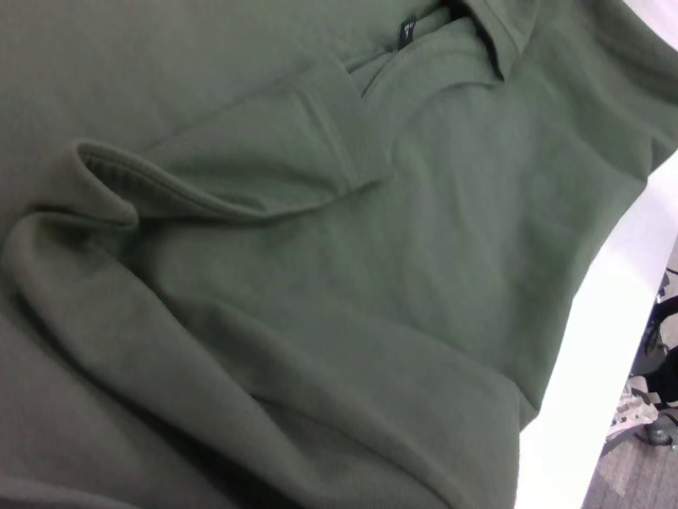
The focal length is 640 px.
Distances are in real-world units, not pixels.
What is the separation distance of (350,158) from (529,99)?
174 mm

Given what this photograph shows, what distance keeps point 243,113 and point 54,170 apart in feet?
0.282

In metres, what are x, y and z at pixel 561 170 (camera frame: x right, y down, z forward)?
(0.140, -0.054, 0.396)

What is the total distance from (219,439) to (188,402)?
16 millimetres

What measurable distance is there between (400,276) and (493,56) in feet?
0.609

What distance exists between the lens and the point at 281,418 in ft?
0.772

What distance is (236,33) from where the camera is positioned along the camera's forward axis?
296 millimetres

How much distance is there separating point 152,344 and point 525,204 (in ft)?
0.776

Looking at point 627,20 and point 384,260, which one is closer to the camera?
point 384,260

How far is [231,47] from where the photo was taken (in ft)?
0.954

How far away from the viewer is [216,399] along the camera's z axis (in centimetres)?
21.7

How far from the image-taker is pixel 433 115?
35.5 centimetres

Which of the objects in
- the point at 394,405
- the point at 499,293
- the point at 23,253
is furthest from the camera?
the point at 499,293

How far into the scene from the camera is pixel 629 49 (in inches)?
18.17

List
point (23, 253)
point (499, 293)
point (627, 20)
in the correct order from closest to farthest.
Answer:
point (23, 253) < point (499, 293) < point (627, 20)

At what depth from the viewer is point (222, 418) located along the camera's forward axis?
0.709ft

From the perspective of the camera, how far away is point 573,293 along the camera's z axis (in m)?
0.349

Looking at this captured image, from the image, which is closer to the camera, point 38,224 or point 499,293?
point 38,224

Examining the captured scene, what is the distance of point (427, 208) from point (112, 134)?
15.3cm

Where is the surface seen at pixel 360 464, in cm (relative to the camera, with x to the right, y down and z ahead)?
(1.1, 7.5, 23.6)

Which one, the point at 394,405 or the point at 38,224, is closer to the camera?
the point at 38,224

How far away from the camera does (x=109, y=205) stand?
218mm

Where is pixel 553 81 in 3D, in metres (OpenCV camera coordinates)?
(0.147, -0.118, 0.433)
